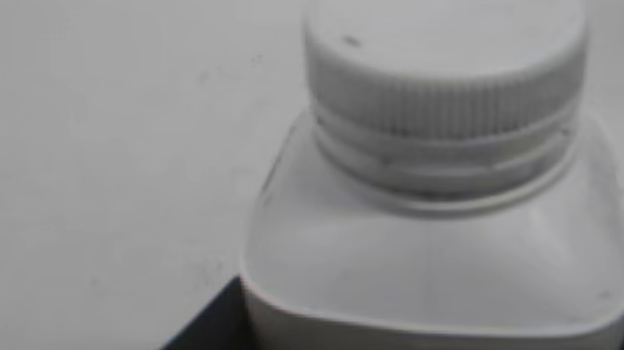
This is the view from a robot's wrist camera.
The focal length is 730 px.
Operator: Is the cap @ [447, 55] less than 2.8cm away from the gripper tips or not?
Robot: no
